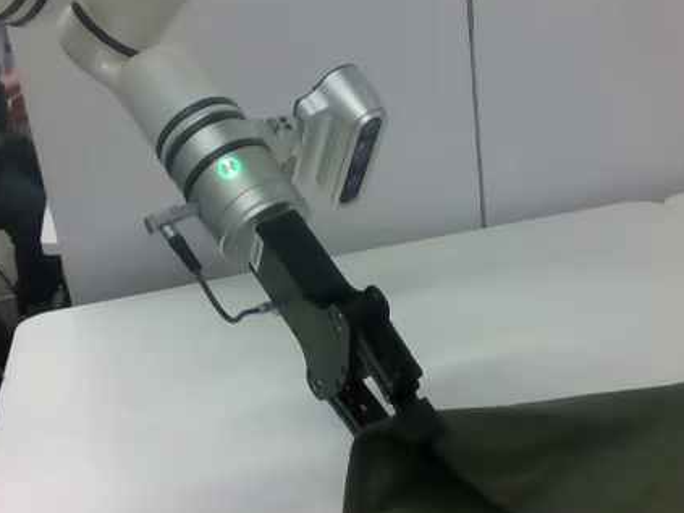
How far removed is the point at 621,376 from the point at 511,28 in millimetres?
387

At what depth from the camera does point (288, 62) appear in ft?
2.800

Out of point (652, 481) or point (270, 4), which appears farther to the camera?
point (270, 4)

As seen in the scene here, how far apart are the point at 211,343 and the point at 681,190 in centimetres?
51.2

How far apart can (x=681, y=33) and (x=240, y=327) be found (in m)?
0.495

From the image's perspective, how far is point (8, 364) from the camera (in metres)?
0.744

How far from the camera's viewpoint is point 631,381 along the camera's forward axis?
60.6 cm

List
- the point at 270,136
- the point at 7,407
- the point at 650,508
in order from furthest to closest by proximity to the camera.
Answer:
1. the point at 7,407
2. the point at 270,136
3. the point at 650,508

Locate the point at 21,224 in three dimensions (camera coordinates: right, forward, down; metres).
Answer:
(-0.536, 1.624, -0.054)

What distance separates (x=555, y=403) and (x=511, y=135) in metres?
0.399

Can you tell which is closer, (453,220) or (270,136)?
(270,136)

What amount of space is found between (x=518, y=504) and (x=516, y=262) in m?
0.361

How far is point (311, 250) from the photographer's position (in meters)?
0.514

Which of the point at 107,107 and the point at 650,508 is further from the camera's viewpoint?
the point at 107,107

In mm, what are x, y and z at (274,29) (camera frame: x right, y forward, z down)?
(-58, 840, -193)

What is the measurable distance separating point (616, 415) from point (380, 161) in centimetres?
40.9

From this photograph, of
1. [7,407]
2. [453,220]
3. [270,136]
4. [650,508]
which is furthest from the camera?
[453,220]

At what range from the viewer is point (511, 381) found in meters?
0.624

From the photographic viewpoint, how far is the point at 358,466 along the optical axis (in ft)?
1.737

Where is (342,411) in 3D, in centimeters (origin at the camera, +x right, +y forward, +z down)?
(0.0, 55.1, 8.8)

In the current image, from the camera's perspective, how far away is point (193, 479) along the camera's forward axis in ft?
1.813

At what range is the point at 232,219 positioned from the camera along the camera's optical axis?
51.8 centimetres

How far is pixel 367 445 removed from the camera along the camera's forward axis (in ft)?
1.764
